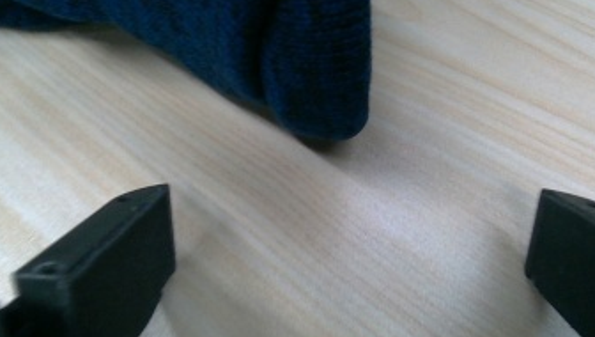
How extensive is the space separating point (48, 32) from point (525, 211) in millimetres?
167

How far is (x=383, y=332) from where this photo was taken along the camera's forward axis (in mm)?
92

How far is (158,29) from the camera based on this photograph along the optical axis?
0.112 meters

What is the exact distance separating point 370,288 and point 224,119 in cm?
6.6

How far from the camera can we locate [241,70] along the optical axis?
3.85 inches

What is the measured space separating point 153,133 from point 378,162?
0.069 m

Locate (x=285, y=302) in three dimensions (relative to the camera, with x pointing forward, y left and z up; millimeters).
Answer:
(96, 3, -33)

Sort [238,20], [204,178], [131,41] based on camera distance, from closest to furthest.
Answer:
[238,20]
[204,178]
[131,41]

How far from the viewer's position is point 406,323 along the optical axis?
0.303 feet

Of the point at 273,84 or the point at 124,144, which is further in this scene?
the point at 124,144

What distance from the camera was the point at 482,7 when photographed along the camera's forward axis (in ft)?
0.459

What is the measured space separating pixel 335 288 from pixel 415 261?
2.2cm

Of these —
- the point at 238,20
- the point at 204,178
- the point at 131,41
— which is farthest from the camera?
the point at 131,41

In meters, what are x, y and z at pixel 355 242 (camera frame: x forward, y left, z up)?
(0.102, -0.015, -0.020)

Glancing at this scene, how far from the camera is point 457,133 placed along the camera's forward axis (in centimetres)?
11.6

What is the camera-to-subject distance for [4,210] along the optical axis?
10.9 centimetres

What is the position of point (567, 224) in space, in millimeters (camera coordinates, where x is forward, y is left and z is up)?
(72, -53, -11)

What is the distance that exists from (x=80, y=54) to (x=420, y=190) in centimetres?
12.2

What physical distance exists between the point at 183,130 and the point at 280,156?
0.032 m

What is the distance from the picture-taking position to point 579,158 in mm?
111

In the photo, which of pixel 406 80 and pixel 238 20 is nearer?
pixel 238 20

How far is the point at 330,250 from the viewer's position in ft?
0.331
